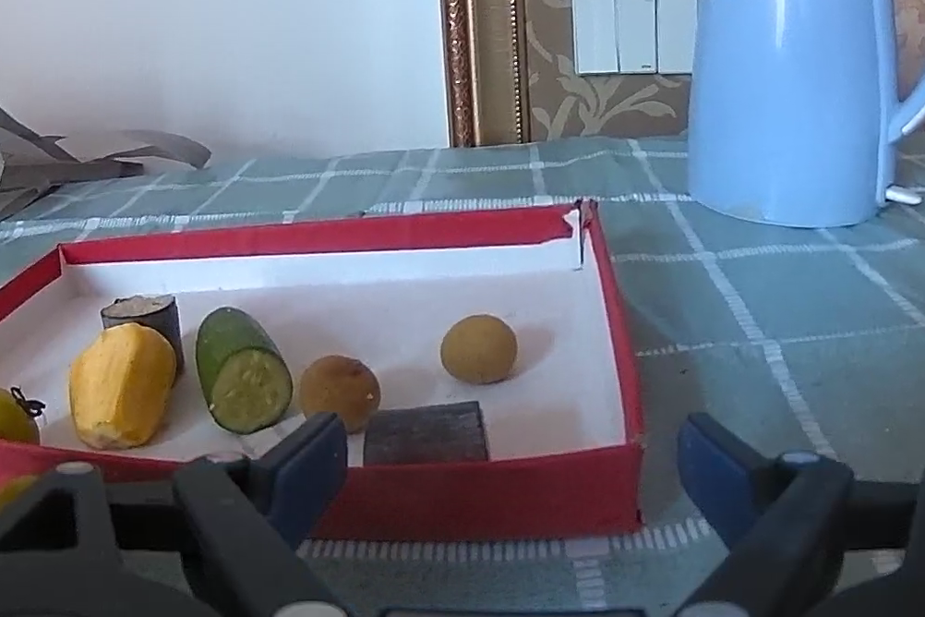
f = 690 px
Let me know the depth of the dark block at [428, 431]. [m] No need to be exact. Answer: Roughly 0.19 metres.
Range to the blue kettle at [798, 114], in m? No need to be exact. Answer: 0.41 metres or so.
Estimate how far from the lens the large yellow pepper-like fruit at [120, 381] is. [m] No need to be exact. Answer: The large yellow pepper-like fruit at [120, 381] sits about 0.23 metres away.
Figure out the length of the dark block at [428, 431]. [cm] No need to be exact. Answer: Somewhere around 4 centimetres.
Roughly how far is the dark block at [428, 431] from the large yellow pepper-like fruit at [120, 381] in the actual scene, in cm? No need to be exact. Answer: Around 13 centimetres.
